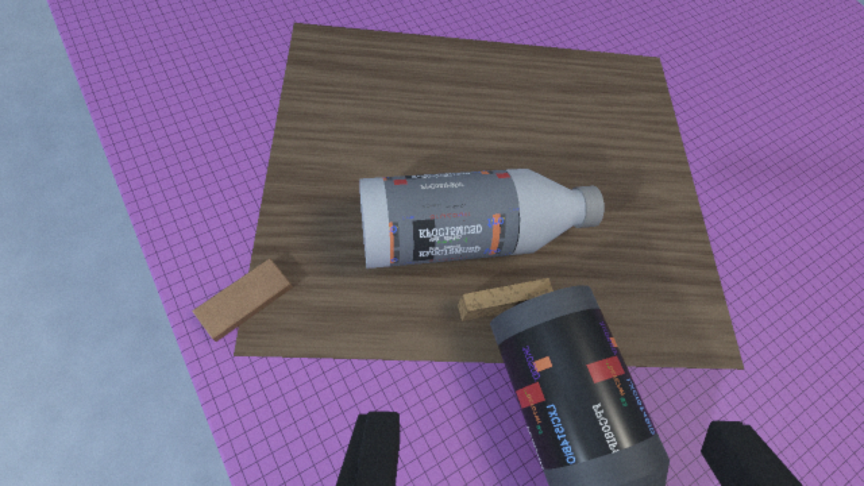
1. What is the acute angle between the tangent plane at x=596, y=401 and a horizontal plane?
9°
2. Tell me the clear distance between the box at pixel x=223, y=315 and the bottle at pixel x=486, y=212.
5.2 cm
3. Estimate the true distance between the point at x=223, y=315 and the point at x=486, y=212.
18.2 cm
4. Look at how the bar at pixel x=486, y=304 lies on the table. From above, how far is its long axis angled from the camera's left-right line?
13°
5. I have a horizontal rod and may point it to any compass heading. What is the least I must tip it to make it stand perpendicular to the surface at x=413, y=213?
70°
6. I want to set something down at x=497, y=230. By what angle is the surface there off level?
48°
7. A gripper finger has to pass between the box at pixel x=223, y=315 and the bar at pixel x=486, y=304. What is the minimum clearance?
11.5 cm
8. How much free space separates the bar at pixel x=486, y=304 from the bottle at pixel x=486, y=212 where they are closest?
2.0 cm
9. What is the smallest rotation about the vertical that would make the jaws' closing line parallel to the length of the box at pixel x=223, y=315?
43°
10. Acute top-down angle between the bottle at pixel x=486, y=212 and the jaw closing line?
10°
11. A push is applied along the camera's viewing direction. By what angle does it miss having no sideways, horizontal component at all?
26°
